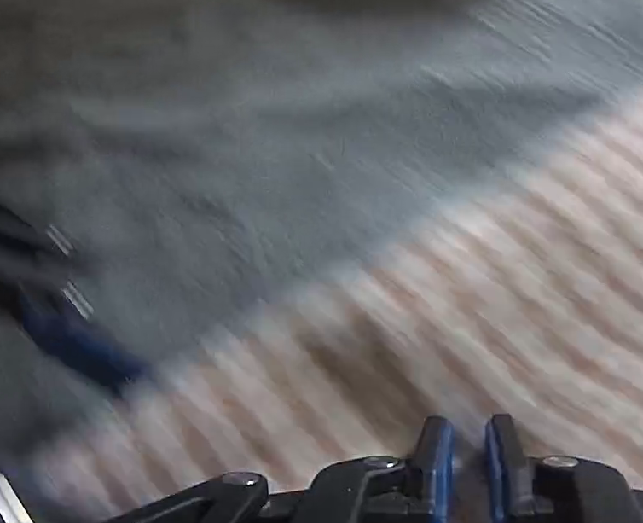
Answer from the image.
Range to pixel x=473, y=147?
a: 10.2 in
b: 5.6 in
a
how far away is pixel x=349, y=65 from the camera in this shot
a: 6.6 in
b: 12.1 in
b
At what distance from the camera does pixel x=611, y=2 appear?
a: 12.1 in
b: 24.5 in
a
Taking depth into account, what's the distance between pixel x=473, y=147 and pixel x=459, y=110?
a: 1.4 in
b: 1.0 in
b
Pixel x=469, y=142 is how far from the camera?
a: 22.2 in
b: 10.2 in
c: 104.3 in
d: 48.1 in
b
Has pixel x=459, y=110 got more than 7 in of space between it and the camera?
a: No
b: Yes
b
Find the real distance, not the image one, between pixel x=71, y=436 and pixel x=611, y=2.
a: 6.4 in
b: 13.3 in
b
